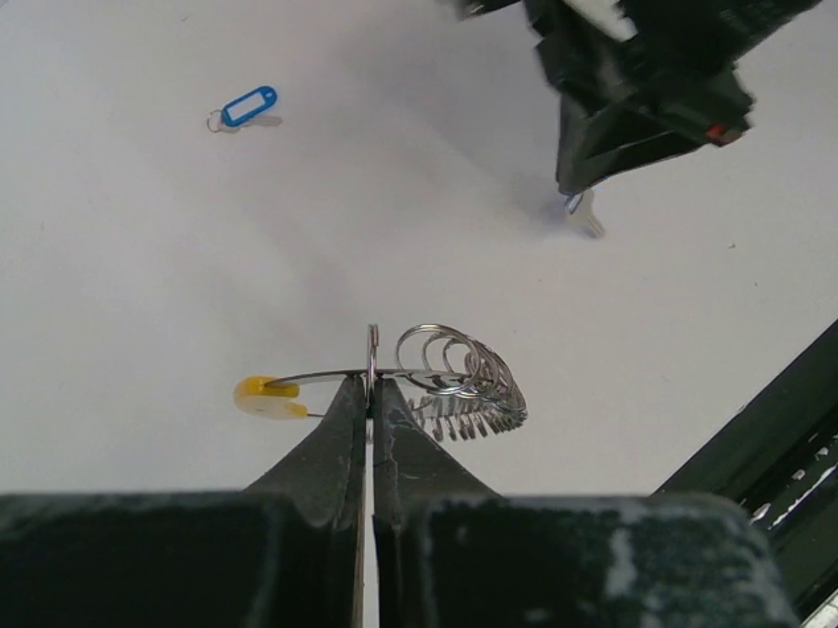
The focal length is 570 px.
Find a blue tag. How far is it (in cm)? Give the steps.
Position in the image: (255, 102)
Endpoints: (222, 121), (275, 91)
Size in the image = √((275 - 222)² + (121 - 91)²) = 61 px
Real size ≈ 4.9 cm
Depth = focal length · real size / size in the image = 570 · 4.9 / 61 = 45.8 cm
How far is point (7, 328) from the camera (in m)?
0.443
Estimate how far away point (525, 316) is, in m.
0.364
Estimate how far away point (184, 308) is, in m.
0.416
